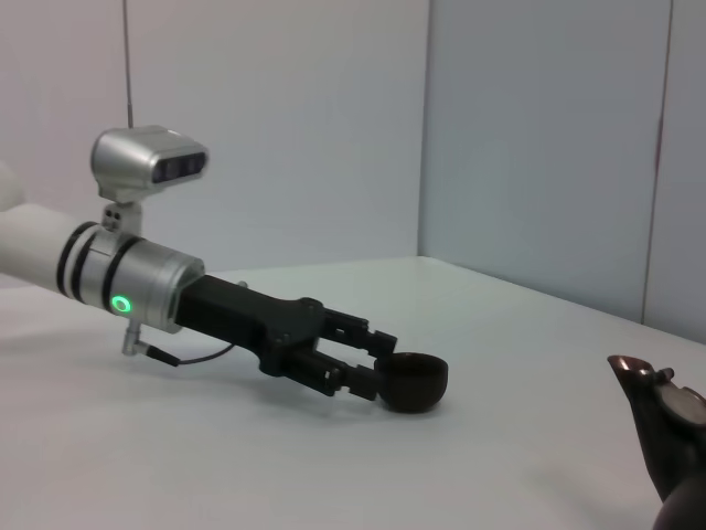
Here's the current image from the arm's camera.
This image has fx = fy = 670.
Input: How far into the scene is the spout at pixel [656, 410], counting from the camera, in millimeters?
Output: about 278mm
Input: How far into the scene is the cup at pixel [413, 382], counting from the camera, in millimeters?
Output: about 438mm
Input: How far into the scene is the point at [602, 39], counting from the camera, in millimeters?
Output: about 684mm
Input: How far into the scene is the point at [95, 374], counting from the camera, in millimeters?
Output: about 497mm
